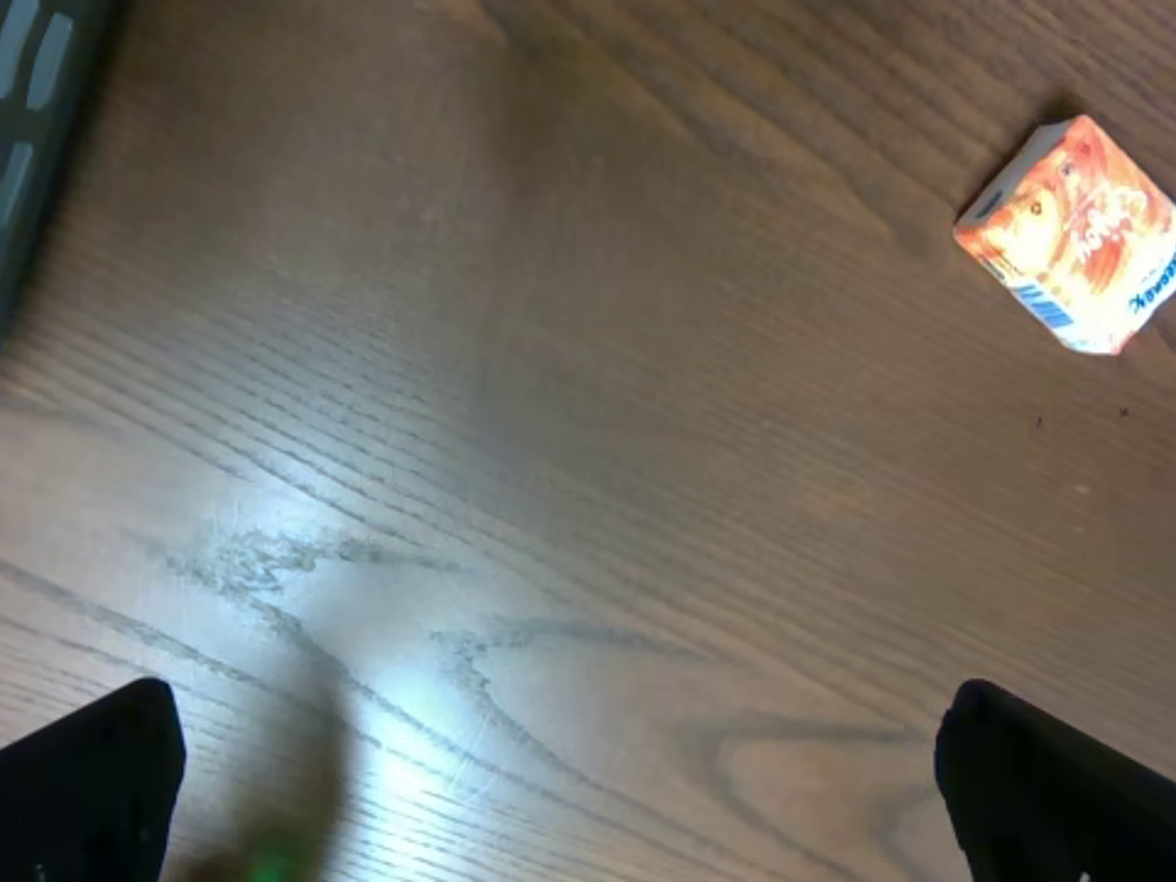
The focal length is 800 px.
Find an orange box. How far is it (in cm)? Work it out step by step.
Position in the image: (1076, 231)
Opposite edges: (1009, 166), (1155, 308)
Size in the image = √((1155 - 1009)² + (308 - 166)²) = 204 px
True size ≈ 7.4 cm
Depth = focal length × true size / size in the image = 800 × 7.4 / 204 = 29.0 cm
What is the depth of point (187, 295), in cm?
27.6
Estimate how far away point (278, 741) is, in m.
0.317
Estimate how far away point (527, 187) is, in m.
0.282
